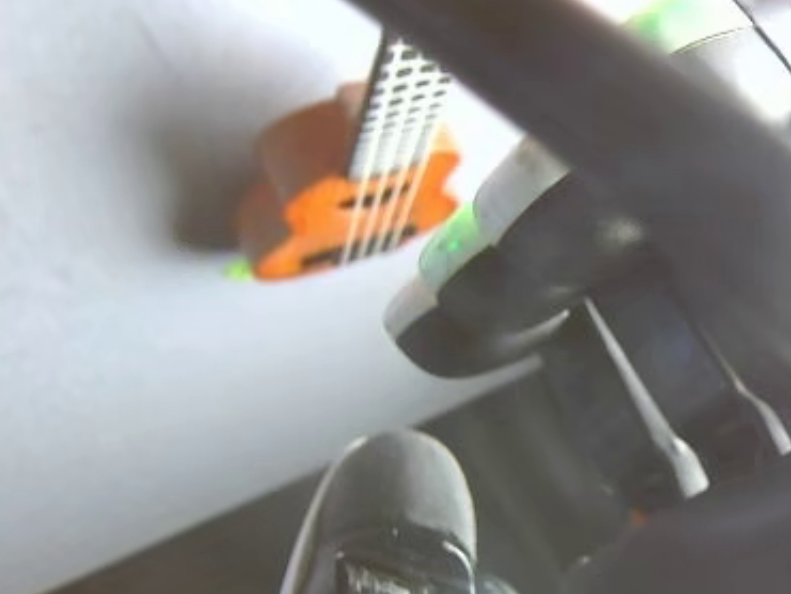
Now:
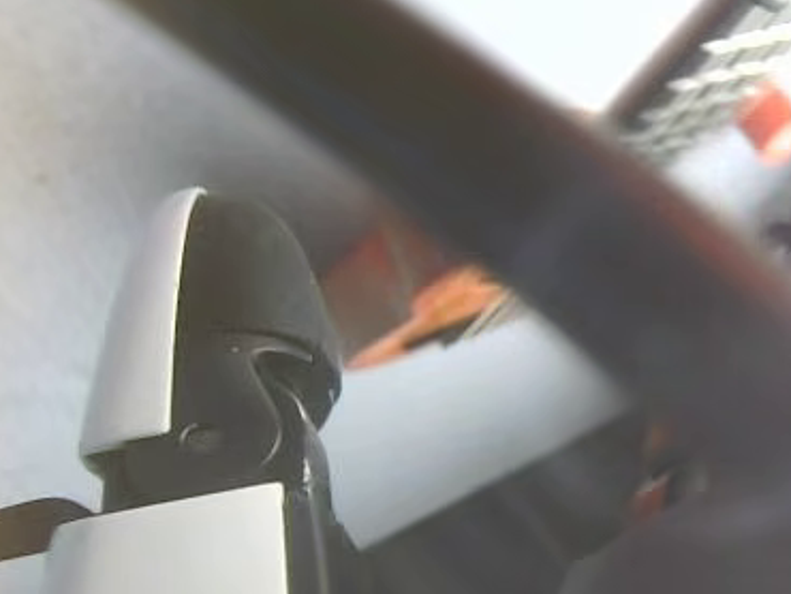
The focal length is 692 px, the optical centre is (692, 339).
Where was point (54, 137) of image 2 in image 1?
[48, 92]
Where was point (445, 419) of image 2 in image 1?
[373, 347]
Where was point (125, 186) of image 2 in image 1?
[95, 128]
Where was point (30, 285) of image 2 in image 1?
[31, 197]
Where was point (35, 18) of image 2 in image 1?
[36, 15]
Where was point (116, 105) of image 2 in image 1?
[88, 72]
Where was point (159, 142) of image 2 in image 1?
[118, 97]
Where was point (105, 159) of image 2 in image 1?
[82, 108]
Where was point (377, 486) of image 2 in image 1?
[318, 405]
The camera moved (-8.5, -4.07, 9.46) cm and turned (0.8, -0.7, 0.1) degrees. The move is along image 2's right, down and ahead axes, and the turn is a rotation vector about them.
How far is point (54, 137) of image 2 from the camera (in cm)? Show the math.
Same point in image 1: (48, 92)
Lens distortion: too large to triangulate
Estimated depth ≈ 16.9 cm
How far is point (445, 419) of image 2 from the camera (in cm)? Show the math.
Same point in image 1: (373, 347)
Lens distortion: small
Corrected for the turn = (373, 347) rotated by (-0.8, 0.7, -0.1) degrees = (383, 357)
Disparity in x = 383 − 445 = -62 px
Pixels from centre = 383 − 692 = -309 px
Depth = (focal length × move right − pixels from centre × move ahead) ÷ disparity = (692 × (-8.5) − (-309) × 9.46) ÷ (-62) = (-5882 − (-2923.14)) ÷ (-62) = -2958.86 ÷ (-62) = 47.7 cm
